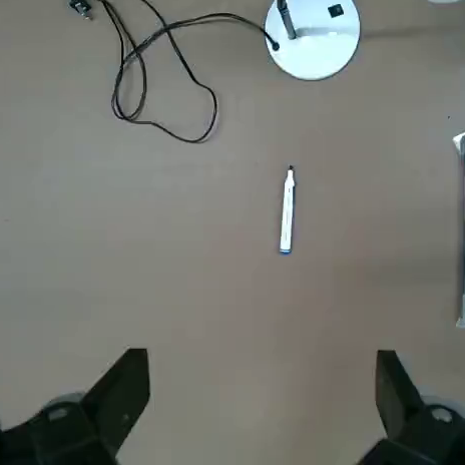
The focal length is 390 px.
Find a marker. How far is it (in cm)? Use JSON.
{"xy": [287, 210], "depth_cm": 60.5}
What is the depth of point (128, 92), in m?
0.601
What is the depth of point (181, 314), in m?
0.637
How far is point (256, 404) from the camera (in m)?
0.649
